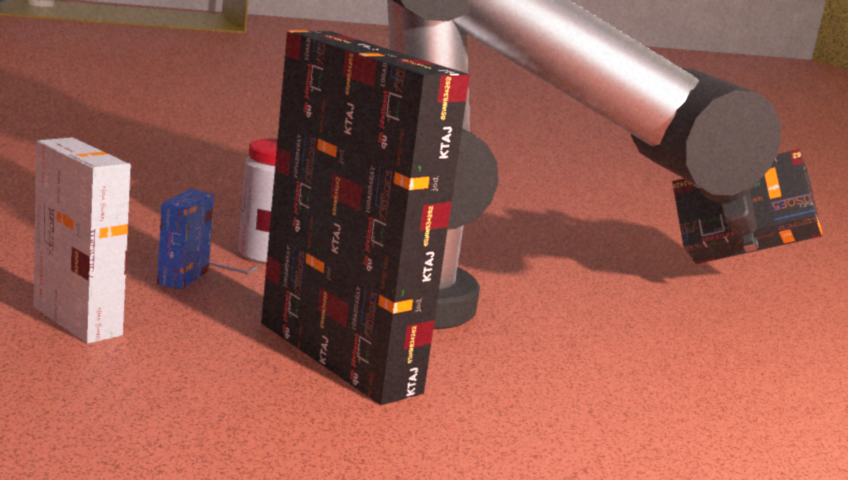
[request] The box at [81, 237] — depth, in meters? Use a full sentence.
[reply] The camera sees the box at [81, 237] at a depth of 0.959 meters.
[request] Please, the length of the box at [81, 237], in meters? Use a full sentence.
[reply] In the real world, the longest dimension of the box at [81, 237] is about 0.178 meters.
